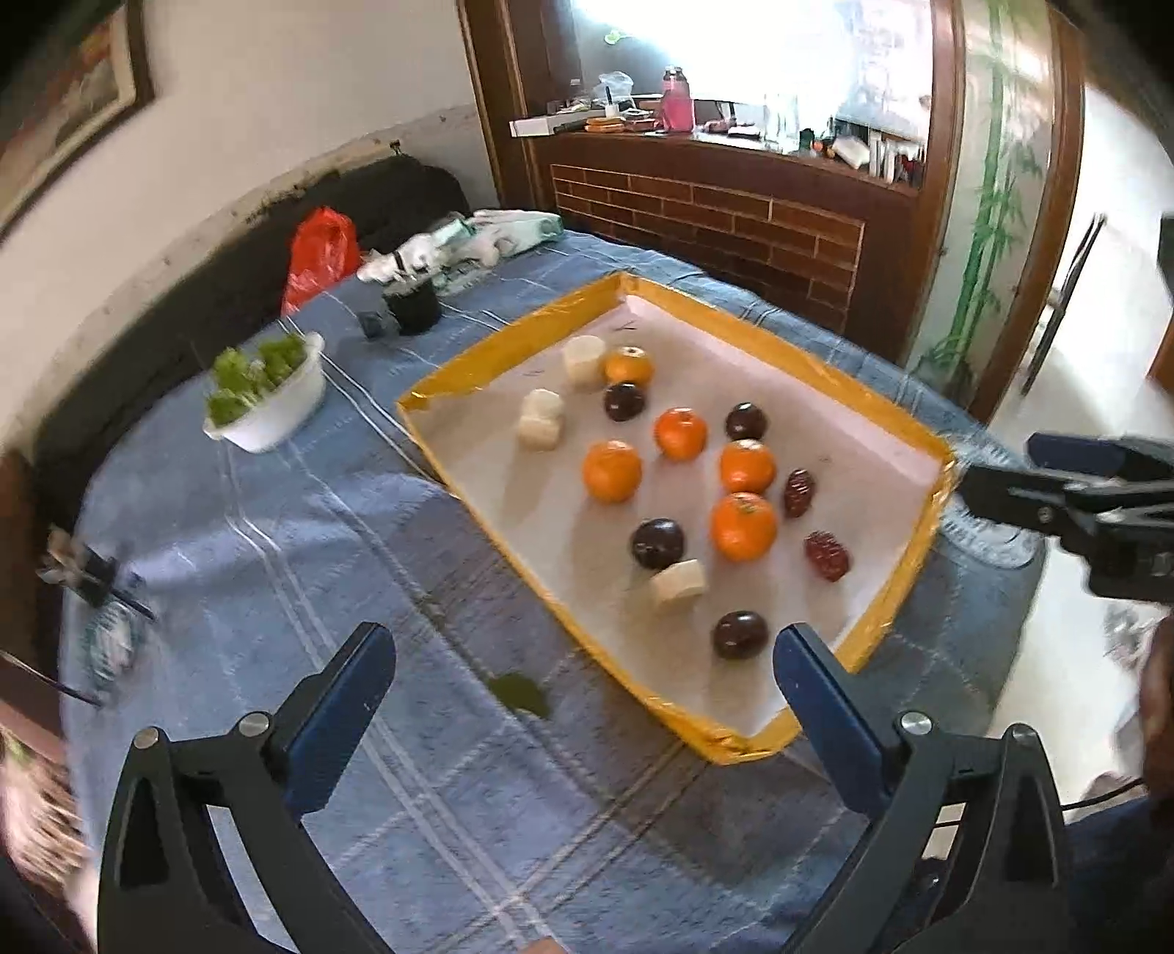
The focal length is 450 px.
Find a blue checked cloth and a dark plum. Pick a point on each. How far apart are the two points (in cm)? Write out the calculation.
Blue checked cloth: pixel (293, 529), depth: about 29.1 cm
Dark plum: pixel (658, 543), depth: about 23.2 cm
Offset in the image plane: about 26.0 cm
Depth offset = 29.1 - 23.2 = 5.9 cm
Straight-line distance = sqrt(offset in the image plane^2 + depth offset^2) = sqrt(26.0^2 + 5.9^2) = 26.7 cm
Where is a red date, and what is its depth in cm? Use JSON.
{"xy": [827, 555], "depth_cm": 21.7}
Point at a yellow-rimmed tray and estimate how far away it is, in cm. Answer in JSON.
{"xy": [513, 335], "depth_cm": 34.5}
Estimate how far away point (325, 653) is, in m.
0.24
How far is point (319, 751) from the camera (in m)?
0.06
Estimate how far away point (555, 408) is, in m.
0.30
